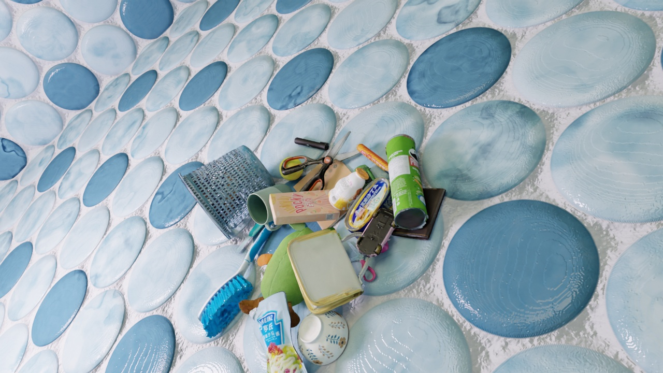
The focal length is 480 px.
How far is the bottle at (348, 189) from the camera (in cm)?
111.3
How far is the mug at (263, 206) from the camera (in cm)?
122.9
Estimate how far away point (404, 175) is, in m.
1.006
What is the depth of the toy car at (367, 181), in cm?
114.9
